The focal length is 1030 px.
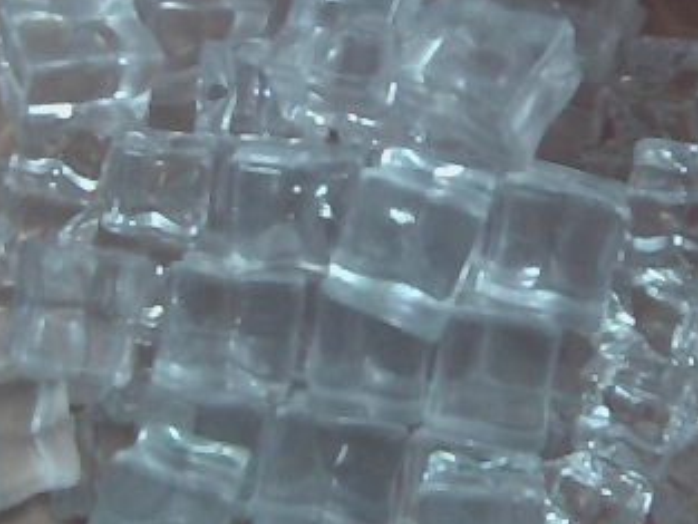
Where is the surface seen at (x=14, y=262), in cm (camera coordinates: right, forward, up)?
(-6.4, 20.5, 0.0)

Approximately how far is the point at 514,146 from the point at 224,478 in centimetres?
7.8

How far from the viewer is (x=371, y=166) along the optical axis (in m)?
0.176

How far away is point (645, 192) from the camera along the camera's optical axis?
17.9 centimetres

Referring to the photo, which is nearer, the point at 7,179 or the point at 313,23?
the point at 313,23

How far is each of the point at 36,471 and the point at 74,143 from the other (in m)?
0.065

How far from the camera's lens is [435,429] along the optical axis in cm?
18.8

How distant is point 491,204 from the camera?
17.3cm

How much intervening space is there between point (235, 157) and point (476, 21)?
4.9 centimetres

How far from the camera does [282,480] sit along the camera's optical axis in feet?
0.635

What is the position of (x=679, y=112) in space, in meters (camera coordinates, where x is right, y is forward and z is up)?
(0.060, 0.183, 0.027)

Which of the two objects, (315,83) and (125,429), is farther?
(125,429)

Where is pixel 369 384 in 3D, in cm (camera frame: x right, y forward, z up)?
(0.4, 18.7, -2.2)

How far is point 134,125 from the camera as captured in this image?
0.195 meters

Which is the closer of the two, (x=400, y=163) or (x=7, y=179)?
(x=400, y=163)

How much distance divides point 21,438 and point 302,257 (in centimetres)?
6.9

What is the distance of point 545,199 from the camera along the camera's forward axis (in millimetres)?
172

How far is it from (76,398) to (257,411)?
0.038 meters

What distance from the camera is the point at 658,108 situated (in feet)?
0.602

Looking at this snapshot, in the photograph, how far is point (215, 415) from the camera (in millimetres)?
193
